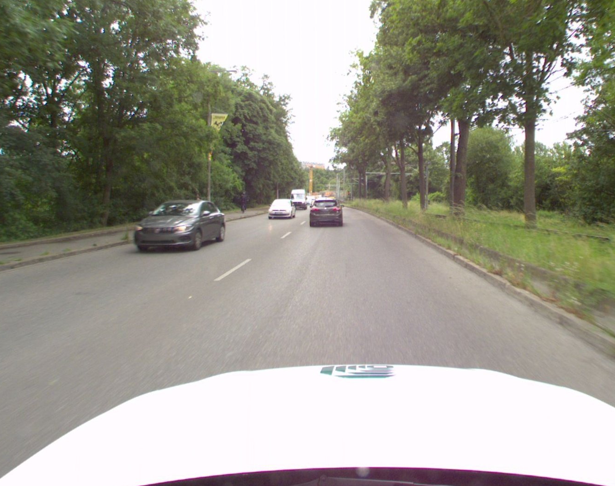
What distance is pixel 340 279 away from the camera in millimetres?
8363

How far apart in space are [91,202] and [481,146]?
38.9 metres

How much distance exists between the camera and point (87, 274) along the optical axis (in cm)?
972

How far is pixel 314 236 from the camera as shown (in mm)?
17375

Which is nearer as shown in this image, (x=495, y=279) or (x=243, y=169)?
(x=495, y=279)

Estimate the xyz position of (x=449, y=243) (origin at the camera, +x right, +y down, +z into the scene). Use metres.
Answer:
(3.73, 0.00, 11.45)

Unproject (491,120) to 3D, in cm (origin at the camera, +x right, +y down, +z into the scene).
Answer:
(590, -383, 1347)

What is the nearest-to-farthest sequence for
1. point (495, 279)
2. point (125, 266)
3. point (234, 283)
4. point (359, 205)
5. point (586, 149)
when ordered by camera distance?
1. point (495, 279)
2. point (234, 283)
3. point (125, 266)
4. point (586, 149)
5. point (359, 205)

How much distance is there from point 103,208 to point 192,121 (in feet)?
21.1

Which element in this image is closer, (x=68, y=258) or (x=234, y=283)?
(x=234, y=283)

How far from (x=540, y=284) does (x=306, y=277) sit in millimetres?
4154

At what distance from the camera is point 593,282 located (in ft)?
17.4

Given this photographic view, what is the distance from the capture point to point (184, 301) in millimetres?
6984

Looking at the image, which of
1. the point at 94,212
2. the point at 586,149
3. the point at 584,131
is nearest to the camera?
the point at 94,212

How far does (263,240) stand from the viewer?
16.0 m

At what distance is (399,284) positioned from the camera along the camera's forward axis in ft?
25.7

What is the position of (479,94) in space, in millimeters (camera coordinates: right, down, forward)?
(4811, -4062, 11713)

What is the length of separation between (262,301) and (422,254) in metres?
5.89

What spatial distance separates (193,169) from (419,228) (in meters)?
20.8

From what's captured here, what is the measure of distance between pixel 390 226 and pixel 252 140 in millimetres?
30845

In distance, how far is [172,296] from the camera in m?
7.49

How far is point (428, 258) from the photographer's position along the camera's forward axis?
1065 cm

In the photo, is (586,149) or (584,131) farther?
(586,149)
